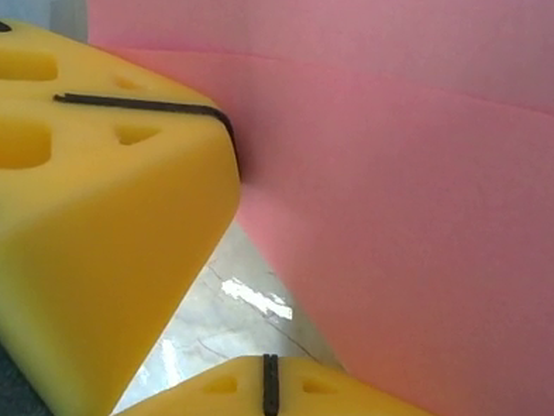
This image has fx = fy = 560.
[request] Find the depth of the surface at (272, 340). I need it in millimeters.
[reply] About 100 mm.
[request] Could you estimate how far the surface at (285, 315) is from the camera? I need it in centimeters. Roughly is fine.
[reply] Its depth is about 9 cm.
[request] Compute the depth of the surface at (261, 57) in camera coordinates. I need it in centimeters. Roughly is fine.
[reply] The surface at (261, 57) sits about 7 cm away.
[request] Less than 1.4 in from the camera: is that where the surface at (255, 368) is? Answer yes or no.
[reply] No.
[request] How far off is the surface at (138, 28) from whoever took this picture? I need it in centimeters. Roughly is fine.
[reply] Estimated at 8 cm.
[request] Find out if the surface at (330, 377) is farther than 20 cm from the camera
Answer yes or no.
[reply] No.
